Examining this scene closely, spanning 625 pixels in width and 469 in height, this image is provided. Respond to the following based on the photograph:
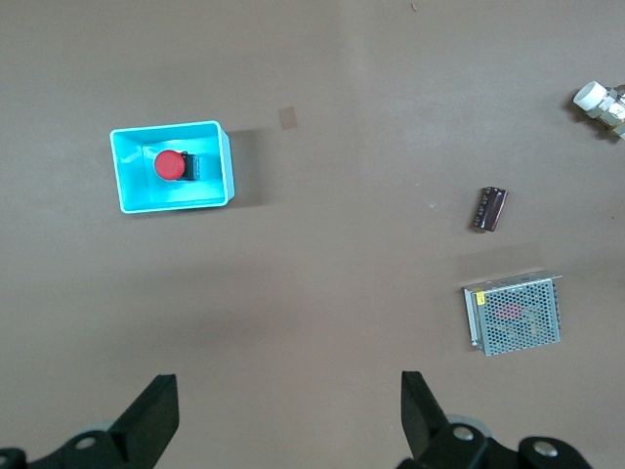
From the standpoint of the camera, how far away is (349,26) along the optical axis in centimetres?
52.6

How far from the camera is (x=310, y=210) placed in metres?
0.562

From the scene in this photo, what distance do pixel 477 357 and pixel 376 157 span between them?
13.64 inches

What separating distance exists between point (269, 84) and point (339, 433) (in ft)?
1.806

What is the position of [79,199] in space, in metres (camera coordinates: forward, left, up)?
(0.566, 0.355, 0.059)

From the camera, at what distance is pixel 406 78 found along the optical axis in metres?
0.534

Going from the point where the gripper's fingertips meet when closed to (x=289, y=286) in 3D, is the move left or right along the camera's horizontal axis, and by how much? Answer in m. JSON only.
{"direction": "left", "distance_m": 0.029}

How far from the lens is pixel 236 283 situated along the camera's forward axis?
1.901 feet

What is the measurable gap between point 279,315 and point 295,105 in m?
0.314

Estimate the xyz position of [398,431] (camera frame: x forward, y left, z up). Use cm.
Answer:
(60.8, -13.5, -31.1)

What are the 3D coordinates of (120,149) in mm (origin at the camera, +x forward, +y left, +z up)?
(496, 257, 118)

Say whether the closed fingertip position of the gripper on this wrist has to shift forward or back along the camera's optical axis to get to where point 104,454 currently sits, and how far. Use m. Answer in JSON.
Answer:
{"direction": "back", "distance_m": 0.066}

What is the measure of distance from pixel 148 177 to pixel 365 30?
37.6 cm

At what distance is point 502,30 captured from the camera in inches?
20.60

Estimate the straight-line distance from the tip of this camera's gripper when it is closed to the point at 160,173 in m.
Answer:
0.393

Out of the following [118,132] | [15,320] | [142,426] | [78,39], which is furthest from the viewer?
[15,320]

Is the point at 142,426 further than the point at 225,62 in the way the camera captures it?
No

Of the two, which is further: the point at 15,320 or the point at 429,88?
the point at 15,320

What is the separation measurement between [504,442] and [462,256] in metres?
0.317

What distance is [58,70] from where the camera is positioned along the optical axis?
541 mm

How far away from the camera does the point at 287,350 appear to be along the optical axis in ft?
1.945

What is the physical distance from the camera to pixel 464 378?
1.949 ft

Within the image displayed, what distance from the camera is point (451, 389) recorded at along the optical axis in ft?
1.959

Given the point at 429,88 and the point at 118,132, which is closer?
the point at 118,132

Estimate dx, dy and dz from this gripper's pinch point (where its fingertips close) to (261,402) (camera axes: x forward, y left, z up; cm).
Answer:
(44.1, 7.7, -20.0)

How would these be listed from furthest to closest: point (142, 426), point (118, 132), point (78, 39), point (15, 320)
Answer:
1. point (15, 320)
2. point (78, 39)
3. point (118, 132)
4. point (142, 426)

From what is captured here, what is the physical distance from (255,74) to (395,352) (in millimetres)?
465
